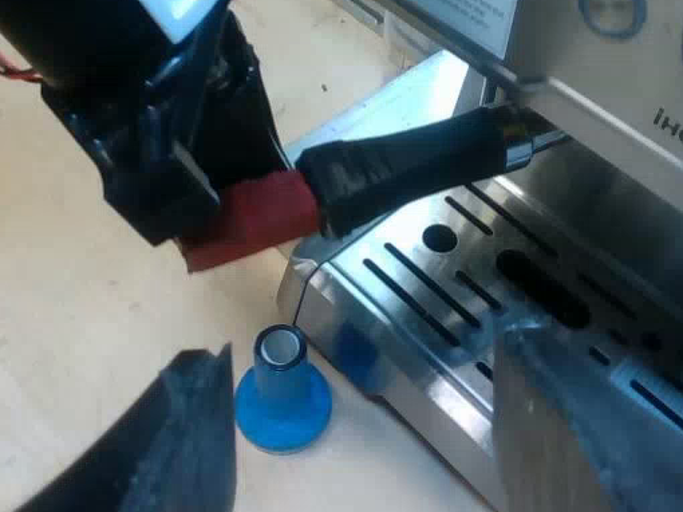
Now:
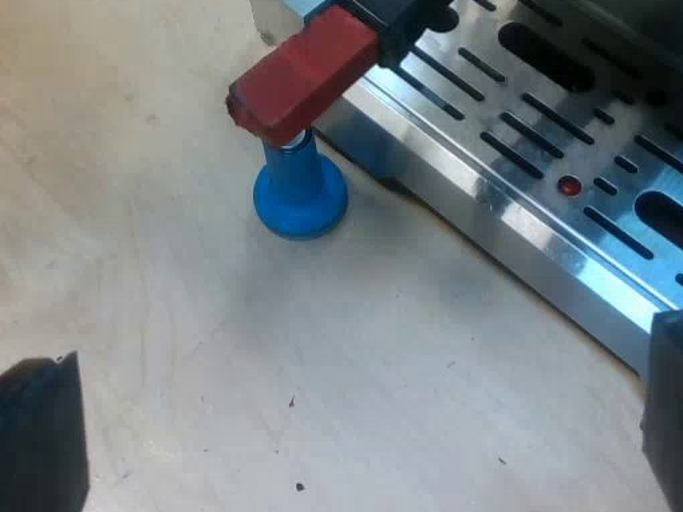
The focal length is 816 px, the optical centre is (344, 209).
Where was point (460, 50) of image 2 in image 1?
[458, 272]
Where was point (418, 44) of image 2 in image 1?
[416, 262]
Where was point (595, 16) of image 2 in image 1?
[590, 251]
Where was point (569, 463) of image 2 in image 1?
out of view
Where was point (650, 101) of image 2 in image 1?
[645, 344]
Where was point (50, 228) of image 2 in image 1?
[12, 420]
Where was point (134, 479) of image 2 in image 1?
out of view
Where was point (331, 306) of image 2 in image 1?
out of view
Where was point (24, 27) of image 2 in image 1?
[15, 199]
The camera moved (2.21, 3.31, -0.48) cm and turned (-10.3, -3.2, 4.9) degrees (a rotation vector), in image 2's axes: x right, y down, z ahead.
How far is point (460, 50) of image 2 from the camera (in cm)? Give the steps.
In image 1: (458, 272)
Lens distortion: small
Corrected for the turn = (458, 272) rotated by (10.3, 3.2, -4.9) degrees = (504, 113)
Parallax in y = 113 − 50 = 63 px
Pixels from centre = 113 − 209 = -96 px
Depth = (focal length × move down − pixels from centre × move ahead) ÷ parallax = (816 × 3.31 − (-96) × (-0.48)) ÷ 63 = (2700.96 − 46.08) ÷ 63 = 2654.88 ÷ 63 = 42.1 cm
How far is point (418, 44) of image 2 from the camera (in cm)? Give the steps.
In image 1: (416, 262)
Lens distortion: small
Corrected for the turn = (416, 262) rotated by (10.3, 3.2, -4.9) degrees = (461, 106)
Parallax in y = 106 − 44 = 62 px
Pixels from centre = 106 − 209 = -103 px
Depth = (focal length × move down − pixels from centre × move ahead) ÷ parallax = (816 × 3.31 − (-103) × (-0.48)) ÷ 62 = (2700.96 − 49.44) ÷ 62 = 2651.52 ÷ 62 = 42.8 cm
